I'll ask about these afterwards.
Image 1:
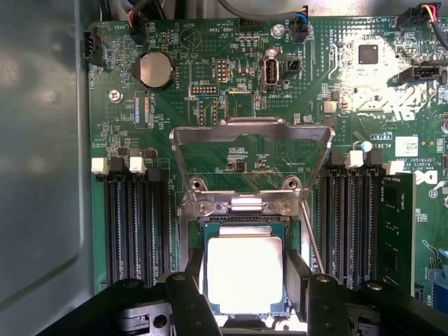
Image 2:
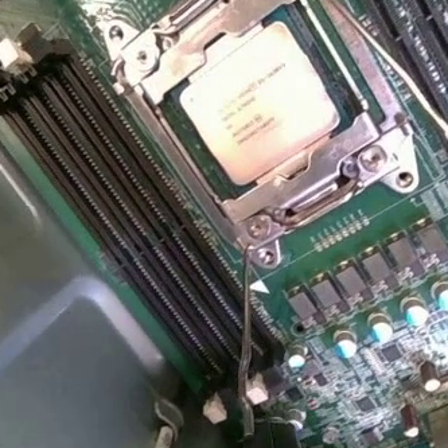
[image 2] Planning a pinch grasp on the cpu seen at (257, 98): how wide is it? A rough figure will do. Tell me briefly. About 43 mm.
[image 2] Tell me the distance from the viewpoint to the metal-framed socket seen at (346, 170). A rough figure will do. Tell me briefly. Close to 182 mm.
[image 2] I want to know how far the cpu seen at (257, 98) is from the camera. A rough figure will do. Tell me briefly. Its depth is about 173 mm.
